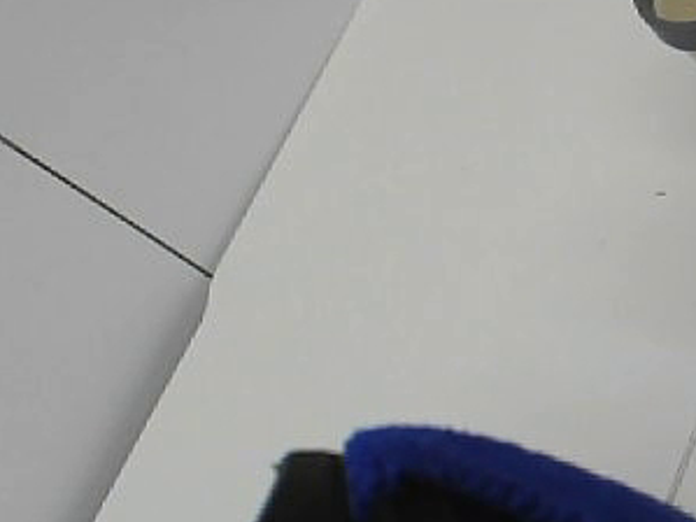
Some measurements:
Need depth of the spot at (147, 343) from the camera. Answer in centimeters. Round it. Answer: 112
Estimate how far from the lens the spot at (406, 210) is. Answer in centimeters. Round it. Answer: 98
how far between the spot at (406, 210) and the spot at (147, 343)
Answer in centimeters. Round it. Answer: 31
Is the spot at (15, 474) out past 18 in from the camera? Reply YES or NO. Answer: YES.
